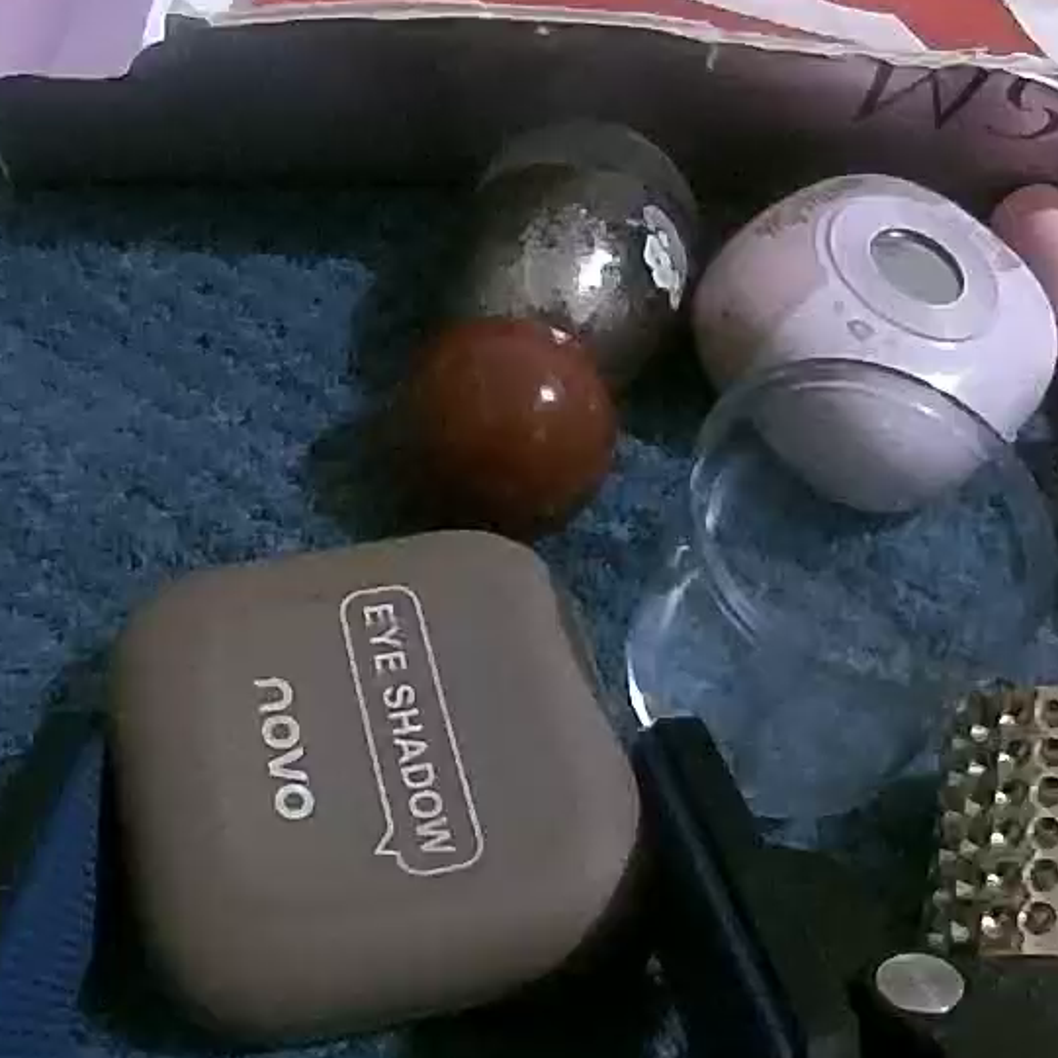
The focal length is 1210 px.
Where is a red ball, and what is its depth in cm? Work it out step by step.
Pixel: (511, 423)
Endpoints: (393, 406), (615, 446)
Span in the image = sqrt((615 - 393)^2 + (446 - 406)^2) = 226 px
True span: about 2.6 cm
Distance from the camera = focal length * true span / span in the image = 1210 * 2.6 / 226 = 13.9 cm
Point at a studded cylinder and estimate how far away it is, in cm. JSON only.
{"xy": [1041, 826], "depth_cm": 10.2}
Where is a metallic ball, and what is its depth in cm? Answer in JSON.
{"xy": [581, 237], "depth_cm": 14.5}
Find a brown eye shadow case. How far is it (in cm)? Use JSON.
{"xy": [366, 787], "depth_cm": 10.6}
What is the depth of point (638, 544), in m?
0.14
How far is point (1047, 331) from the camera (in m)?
0.15
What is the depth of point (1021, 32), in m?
0.23
